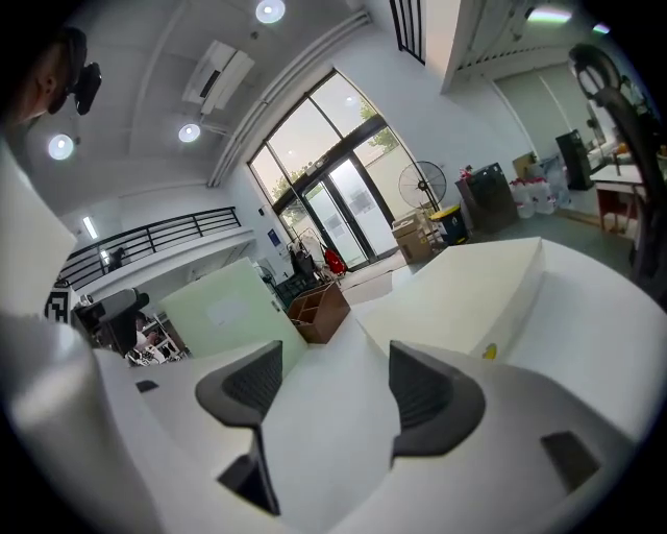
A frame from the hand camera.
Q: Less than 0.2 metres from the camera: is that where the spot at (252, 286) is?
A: No.
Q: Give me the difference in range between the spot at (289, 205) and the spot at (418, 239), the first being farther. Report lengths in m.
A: 1.71 metres.
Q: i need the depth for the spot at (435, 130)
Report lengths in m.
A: 1.92 metres.
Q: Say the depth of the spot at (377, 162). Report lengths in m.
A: 2.79 metres.
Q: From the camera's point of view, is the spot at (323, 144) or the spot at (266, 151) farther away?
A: The spot at (266, 151).
